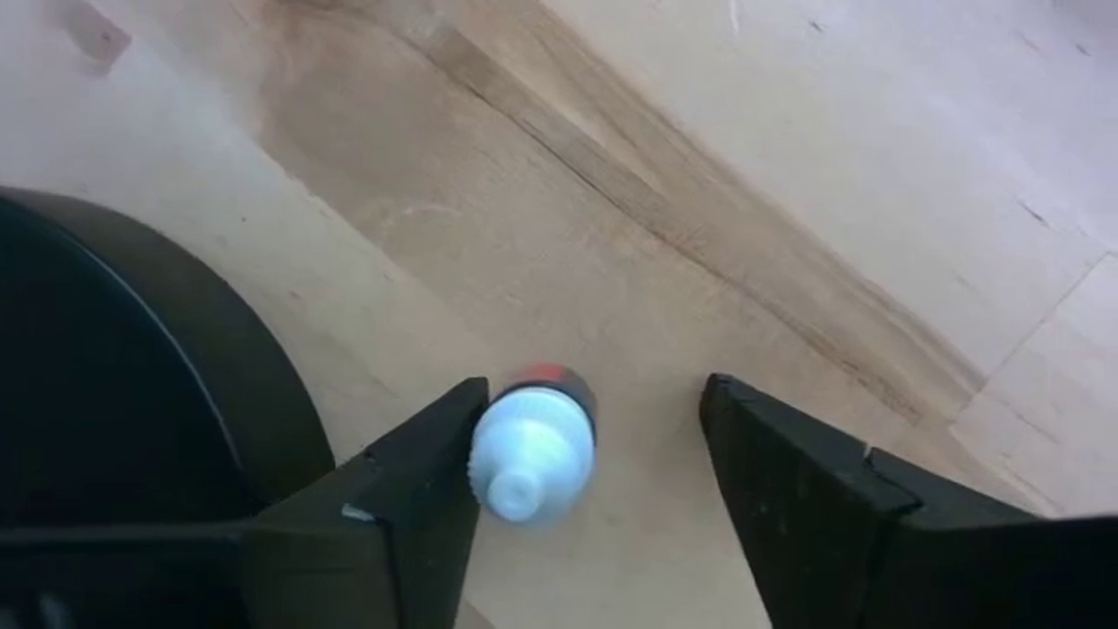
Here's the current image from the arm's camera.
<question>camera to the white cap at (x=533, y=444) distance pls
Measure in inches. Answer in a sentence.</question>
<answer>The range from the camera to the white cap at (x=533, y=444) is 2.9in.</answer>
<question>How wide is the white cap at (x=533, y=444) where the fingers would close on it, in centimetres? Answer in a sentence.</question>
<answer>To fit around the white cap at (x=533, y=444), the fingers should spread 1.6cm.</answer>
